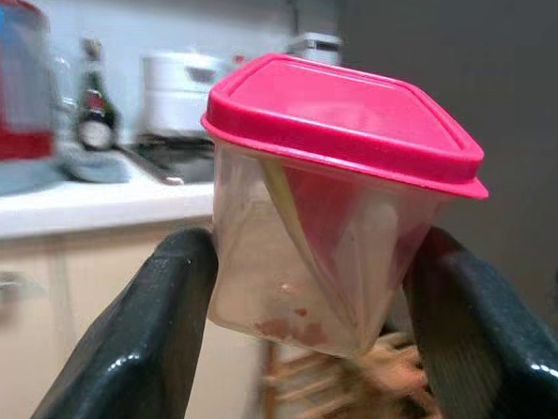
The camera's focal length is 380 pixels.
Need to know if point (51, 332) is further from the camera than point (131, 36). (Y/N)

N

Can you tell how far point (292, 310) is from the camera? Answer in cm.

11.0

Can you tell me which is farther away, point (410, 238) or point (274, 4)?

point (274, 4)

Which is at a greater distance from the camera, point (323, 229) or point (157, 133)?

point (157, 133)

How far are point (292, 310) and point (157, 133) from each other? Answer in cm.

77.9

